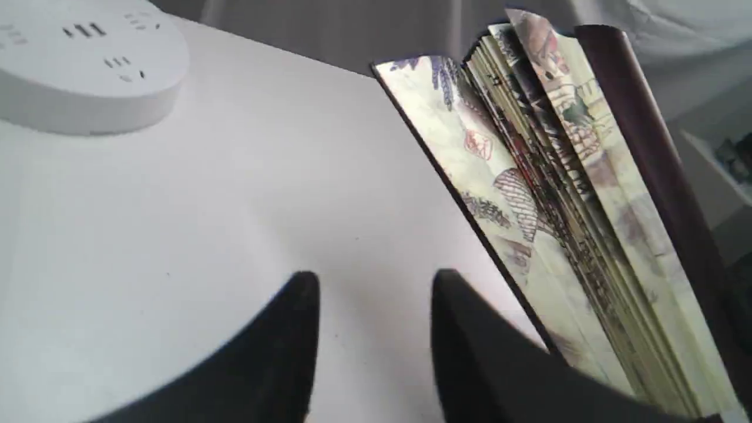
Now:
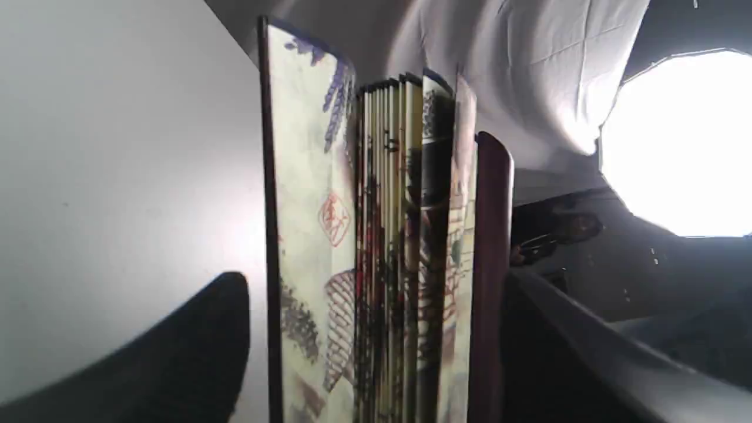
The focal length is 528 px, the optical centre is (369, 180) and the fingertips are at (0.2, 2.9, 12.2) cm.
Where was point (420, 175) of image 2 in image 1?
[520, 86]
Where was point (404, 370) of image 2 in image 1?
[577, 207]
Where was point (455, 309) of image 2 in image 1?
[598, 152]
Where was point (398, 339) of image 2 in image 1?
[563, 192]
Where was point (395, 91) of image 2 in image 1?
[480, 48]
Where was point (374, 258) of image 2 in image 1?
[525, 155]
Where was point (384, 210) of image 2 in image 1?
[515, 123]
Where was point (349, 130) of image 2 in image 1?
[462, 90]
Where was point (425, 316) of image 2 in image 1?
[572, 167]
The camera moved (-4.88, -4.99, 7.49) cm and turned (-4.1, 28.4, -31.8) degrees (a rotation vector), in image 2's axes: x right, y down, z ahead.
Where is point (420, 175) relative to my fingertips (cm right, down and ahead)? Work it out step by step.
Same point in image 1: (520, 86)
Lens distortion: small
Without the rotation = (520, 86) rotated by (4.1, -28.4, 31.8) degrees = (303, 73)
Disparity in x = 303 - 420 = -117 px
Pixels from centre = 303 - 369 = -66 px
Depth = (focal length * move right - pixels from centre * move ahead) / disparity = (528 * (-4.88) - (-66) * 7.49) / (-117) = (-2576.64 - (-494.34)) / (-117) = -2082.3 / (-117) = 17.8 cm
Right of the camera = (x - centre x) * depth / focal length = (420 - 369) * 17.8 / 528 = 1.7 cm
Down from the camera = (y - centre y) * depth / focal length = (175 - 180) * 17.8 / 528 = -0.2 cm
From the fingertips = (right, down, depth) - fingertips = (1.7, -0.2, 17.8) - (0.2, 2.9, 12.2) = (1.5, -3.1, 5.6) cm
Between the fingers? no
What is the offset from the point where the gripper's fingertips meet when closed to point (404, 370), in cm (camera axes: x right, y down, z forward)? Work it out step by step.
Same point in image 1: (577, 207)
Lens distortion: small
Without the rotation = (577, 207) rotated by (4.1, -28.4, 31.8) degrees = (285, 200)
Disparity in y = 200 - 370 = -170 px
Pixels from centre = 200 - 180 = 20 px
Depth = (focal length * move down - pixels from centre * move ahead) / disparity = (528 * (-4.99) - 20 * 7.49) / (-170) = (-2634.72 - 149.8) / (-170) = -2784.52 / (-170) = 16.4 cm
Right of the camera = (x - centre x) * depth / focal length = (404 - 369) * 16.4 / 528 = 1.1 cm
Down from the camera = (y - centre y) * depth / focal length = (370 - 180) * 16.4 / 528 = 5.9 cm
From the fingertips = (right, down, depth) - fingertips = (1.1, 5.9, 16.4) - (0.2, 2.9, 12.2) = (0.9, 3.0, 4.2) cm
Between the fingers? no
